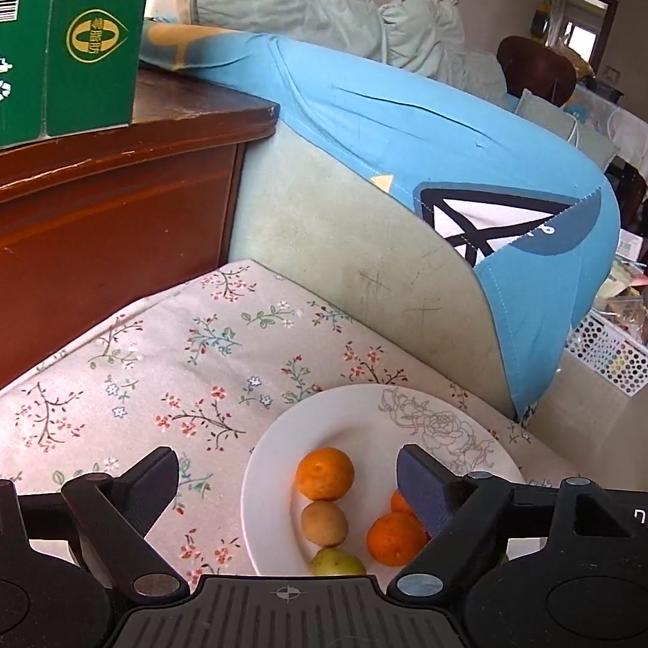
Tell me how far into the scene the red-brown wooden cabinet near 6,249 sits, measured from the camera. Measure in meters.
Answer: Around 0.231 meters.
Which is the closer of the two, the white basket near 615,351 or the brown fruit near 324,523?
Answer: That would be the brown fruit.
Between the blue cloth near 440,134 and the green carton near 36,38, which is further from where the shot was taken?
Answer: the blue cloth
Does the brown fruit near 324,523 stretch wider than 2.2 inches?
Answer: no
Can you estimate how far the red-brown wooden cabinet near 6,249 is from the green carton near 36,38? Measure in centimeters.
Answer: 12.9 centimeters
